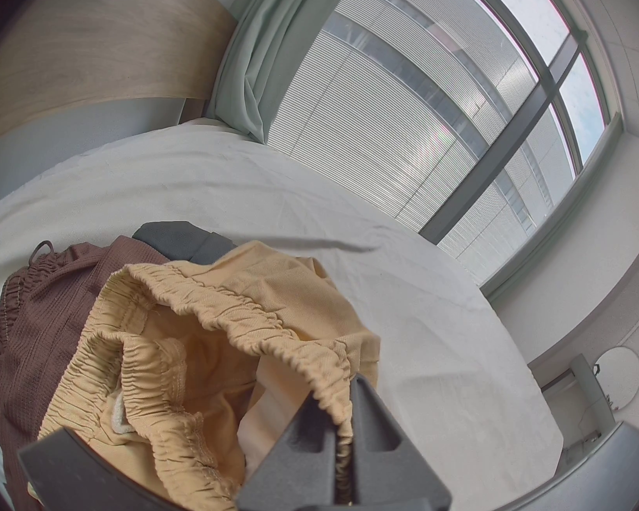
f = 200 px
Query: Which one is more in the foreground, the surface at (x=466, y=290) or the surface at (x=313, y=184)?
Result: surface at (x=313, y=184)
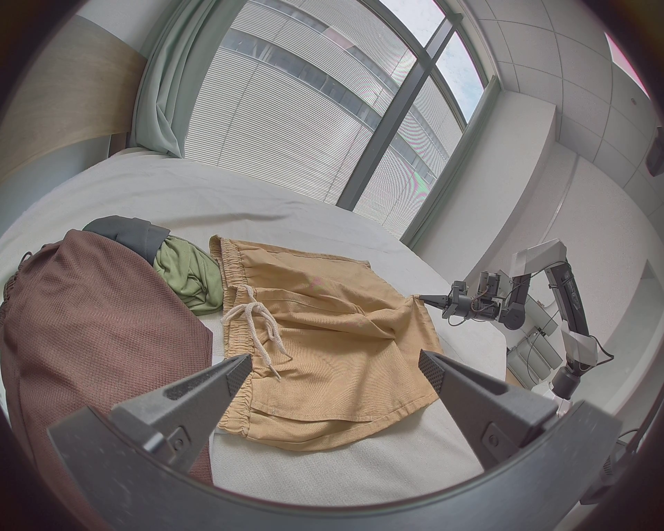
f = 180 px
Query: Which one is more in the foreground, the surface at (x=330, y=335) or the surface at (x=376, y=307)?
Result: surface at (x=330, y=335)
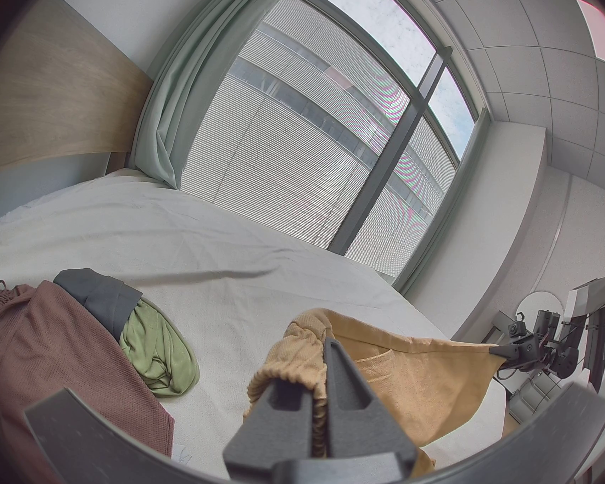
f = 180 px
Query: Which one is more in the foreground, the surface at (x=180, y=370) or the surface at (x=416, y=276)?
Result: surface at (x=180, y=370)
